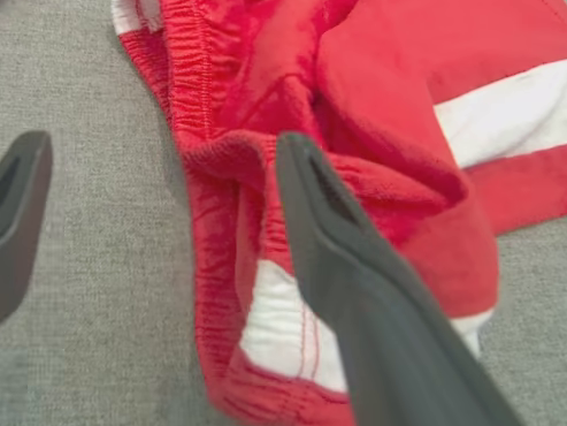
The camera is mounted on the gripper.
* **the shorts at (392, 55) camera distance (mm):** 205
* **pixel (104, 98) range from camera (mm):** 211
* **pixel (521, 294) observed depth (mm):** 244
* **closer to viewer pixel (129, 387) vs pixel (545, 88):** pixel (129, 387)
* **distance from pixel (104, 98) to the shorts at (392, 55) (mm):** 108
